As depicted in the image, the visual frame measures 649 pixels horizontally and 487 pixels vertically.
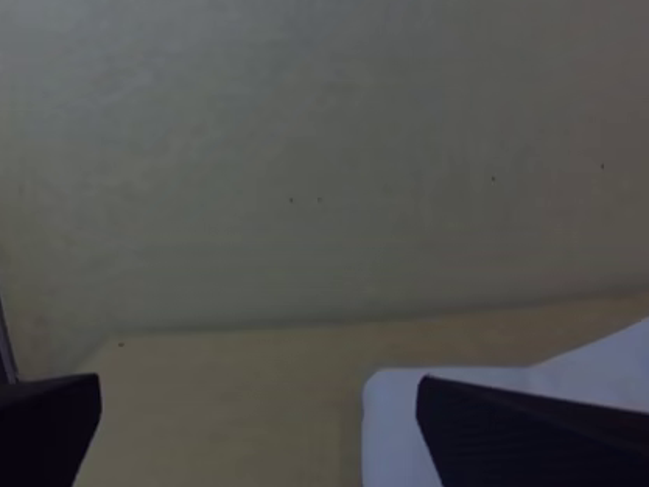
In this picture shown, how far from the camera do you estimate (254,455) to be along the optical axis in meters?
0.329

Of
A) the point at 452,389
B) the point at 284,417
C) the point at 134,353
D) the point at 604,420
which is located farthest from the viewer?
the point at 134,353

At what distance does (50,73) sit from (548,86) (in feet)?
1.820

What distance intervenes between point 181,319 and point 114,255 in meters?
0.106

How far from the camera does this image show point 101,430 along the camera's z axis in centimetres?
36.6

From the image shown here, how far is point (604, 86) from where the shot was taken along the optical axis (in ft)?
1.774

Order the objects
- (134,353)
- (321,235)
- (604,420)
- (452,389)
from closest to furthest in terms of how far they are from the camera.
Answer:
(604,420), (452,389), (134,353), (321,235)

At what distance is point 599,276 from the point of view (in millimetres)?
583

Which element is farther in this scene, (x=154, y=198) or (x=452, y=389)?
(x=154, y=198)

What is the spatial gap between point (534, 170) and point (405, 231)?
0.162m

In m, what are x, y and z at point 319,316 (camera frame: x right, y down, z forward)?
(-0.005, 0.081, 0.593)

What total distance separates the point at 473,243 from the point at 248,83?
29.6cm

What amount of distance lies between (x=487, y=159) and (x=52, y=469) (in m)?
0.548

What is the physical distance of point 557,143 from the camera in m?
0.555

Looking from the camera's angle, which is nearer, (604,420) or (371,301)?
(604,420)

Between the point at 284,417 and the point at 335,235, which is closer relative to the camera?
the point at 284,417

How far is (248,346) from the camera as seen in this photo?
516mm

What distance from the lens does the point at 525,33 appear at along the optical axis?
53.1 centimetres

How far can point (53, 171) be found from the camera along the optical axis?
1.812 ft

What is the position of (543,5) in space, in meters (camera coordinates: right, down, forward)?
(0.251, -0.263, 0.524)

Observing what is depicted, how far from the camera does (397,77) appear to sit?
1.776 ft

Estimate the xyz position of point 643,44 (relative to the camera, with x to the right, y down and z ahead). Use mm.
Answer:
(388, -235, 530)

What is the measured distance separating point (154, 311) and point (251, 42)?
31.8cm
